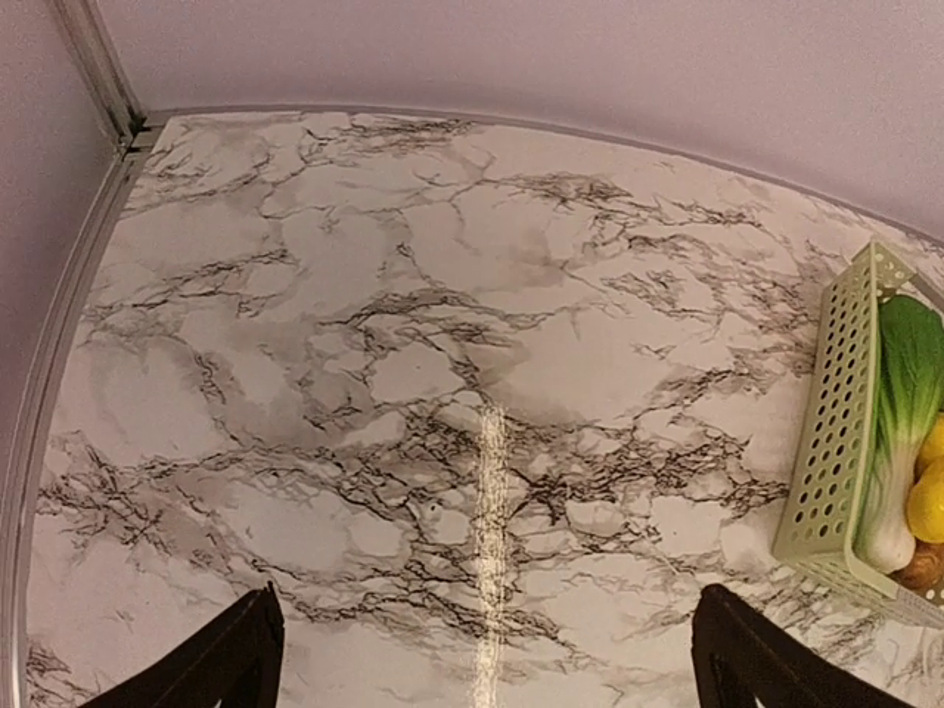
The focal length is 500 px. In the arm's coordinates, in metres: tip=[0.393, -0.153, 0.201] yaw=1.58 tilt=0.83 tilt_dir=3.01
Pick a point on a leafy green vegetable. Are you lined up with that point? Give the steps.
Leafy green vegetable: at (909, 328)
Spot straight below the gripper: (437, 582)
Gap right in the image ≈ 0.381 m
Gap up in the image ≈ 0.155 m
Image right, in the arm's axes = (cos(yaw), sin(yaw)) = (cos(1.58), sin(1.58)) = (-0.009, 1.000)
Image up, in the arm's axes = (-sin(yaw), cos(yaw)) = (-1.000, -0.009)
Move = gap right × image right + gap up × image up = 0.381 × (-0.009, 1.000) + 0.155 × (-1.000, -0.009) = (-0.158, 0.380) m
Goal = tip + move = (0.393, -0.153) + (-0.158, 0.380) = (0.235, 0.227) m
Distance to move = √((-0.158)² + 0.380²) = 0.412 m
Lined up (within 0.02 m)? 0.412 ≥ 0.02, so no
